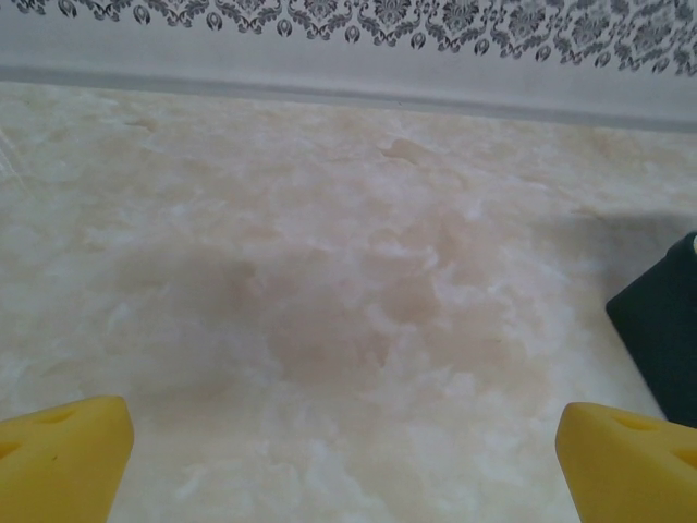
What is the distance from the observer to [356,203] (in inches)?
12.71

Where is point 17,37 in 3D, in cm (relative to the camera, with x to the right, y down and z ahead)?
(-28.4, -20.0, 37.2)

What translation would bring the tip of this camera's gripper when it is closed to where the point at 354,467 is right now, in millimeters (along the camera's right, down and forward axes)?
(6, 70, 126)

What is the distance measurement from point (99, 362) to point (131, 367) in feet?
0.059

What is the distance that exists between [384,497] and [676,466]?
0.174m

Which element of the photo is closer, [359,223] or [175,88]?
[359,223]

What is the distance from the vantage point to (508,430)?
238 mm

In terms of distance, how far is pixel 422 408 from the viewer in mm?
240

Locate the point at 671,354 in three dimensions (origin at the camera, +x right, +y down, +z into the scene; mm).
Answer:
(190, 51, 244)

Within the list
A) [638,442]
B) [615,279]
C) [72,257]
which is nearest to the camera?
[638,442]

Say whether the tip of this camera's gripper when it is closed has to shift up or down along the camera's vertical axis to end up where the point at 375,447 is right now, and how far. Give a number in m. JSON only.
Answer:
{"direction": "down", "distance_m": 0.062}

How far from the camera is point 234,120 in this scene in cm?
36.3

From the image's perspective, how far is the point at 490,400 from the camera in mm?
247

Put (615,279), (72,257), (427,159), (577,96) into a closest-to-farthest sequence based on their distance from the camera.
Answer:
1. (72,257)
2. (615,279)
3. (427,159)
4. (577,96)

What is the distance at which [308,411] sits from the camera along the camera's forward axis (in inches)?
9.18

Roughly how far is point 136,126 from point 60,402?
8.79 inches

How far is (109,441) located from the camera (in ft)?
0.285

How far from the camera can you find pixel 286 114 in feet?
1.225

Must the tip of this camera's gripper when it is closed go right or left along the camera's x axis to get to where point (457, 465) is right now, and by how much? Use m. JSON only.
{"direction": "right", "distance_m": 0.061}

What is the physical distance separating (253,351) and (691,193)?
0.393 meters

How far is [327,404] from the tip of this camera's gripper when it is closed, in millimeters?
149

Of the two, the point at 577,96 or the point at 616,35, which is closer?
the point at 616,35

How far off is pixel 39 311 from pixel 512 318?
11.46 inches

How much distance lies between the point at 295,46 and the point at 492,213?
23.1cm

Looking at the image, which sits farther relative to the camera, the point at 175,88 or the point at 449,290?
the point at 175,88

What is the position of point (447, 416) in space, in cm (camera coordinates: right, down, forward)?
(5.9, 8.5, 23.9)

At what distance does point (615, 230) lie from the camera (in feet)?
1.100
